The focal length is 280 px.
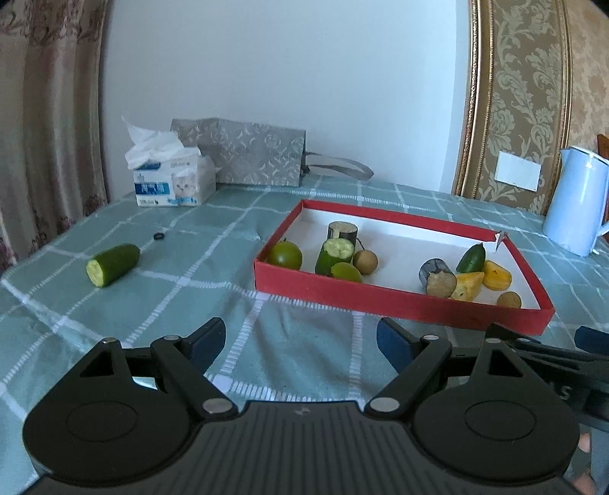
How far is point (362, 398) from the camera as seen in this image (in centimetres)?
17.3

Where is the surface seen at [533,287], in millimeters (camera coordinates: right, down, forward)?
(276, 40, 257)

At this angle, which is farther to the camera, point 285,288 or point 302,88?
point 302,88

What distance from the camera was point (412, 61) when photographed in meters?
0.65

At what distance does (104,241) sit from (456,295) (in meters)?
0.46

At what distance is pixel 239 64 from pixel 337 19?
329 mm

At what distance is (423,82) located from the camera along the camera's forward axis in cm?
67.6

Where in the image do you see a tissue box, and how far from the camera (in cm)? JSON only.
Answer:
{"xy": [173, 183], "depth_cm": 43.7}

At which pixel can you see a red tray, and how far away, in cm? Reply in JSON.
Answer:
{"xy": [381, 297], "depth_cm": 24.2}

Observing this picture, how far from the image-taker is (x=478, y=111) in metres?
0.60

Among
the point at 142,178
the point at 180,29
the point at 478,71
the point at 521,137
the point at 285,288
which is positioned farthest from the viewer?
the point at 180,29

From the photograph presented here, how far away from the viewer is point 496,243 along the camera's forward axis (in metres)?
0.37

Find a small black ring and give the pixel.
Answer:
(159, 236)

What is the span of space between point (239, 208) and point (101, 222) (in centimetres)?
24.6

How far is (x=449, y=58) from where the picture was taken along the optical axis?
2.035 ft

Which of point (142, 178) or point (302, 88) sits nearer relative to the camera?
point (142, 178)

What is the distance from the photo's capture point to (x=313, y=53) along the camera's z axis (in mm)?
685

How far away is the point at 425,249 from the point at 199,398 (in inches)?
14.30

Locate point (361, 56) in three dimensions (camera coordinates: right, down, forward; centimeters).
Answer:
(17.1, -57.2, 67.0)

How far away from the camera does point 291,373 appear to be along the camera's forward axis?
7.57 inches

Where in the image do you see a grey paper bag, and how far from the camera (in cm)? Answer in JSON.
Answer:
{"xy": [251, 156], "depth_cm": 54.5}
